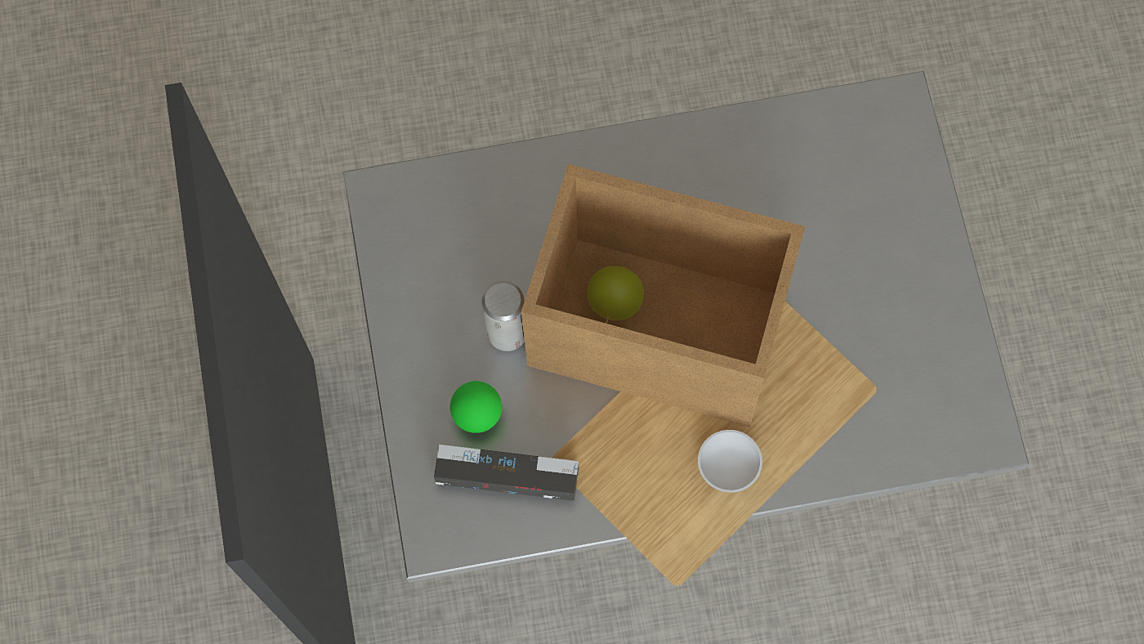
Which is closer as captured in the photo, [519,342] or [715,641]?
[519,342]

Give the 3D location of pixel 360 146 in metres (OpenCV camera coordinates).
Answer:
(-0.385, -0.320, 3.451)

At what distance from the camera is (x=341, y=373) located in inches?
130.51

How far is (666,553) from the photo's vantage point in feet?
7.85

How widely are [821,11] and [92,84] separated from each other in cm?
135.9

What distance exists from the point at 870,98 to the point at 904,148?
85 mm

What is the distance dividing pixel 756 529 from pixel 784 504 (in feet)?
2.67

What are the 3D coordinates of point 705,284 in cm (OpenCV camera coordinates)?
(17.7, -4.9, 250.4)

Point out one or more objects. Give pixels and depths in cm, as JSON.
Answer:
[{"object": "can", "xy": [503, 315], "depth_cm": 235.6}, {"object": "box", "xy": [507, 472], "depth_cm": 239.0}]

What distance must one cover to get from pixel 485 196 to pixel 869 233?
0.52 meters

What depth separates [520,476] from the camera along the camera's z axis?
2389 mm

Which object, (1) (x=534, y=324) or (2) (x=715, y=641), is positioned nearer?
(1) (x=534, y=324)

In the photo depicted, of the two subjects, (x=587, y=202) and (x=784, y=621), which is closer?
(x=587, y=202)

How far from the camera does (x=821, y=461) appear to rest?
243.0cm

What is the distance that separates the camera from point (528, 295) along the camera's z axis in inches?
89.46

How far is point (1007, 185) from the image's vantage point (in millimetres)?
3412

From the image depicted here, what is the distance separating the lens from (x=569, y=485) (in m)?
2.38

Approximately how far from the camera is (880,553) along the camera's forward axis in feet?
10.51
